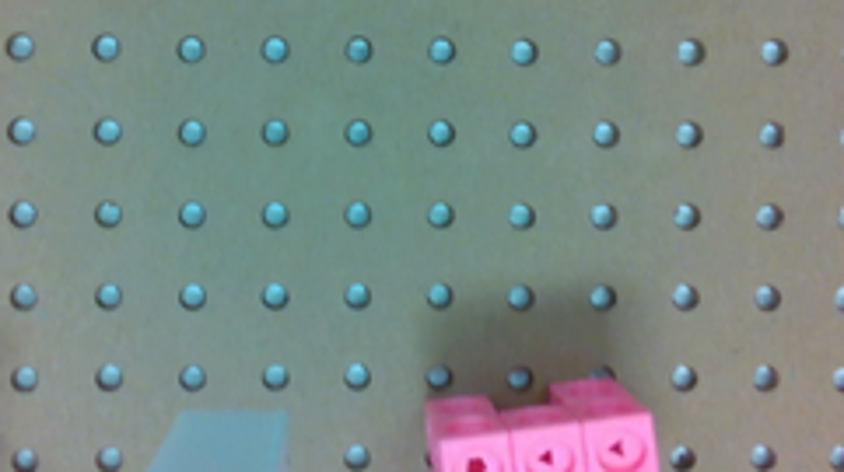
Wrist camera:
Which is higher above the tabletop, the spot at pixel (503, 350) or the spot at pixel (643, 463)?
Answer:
spot at pixel (643, 463)
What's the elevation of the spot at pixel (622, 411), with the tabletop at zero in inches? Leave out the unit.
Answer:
1.4
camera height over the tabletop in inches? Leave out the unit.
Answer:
12.9
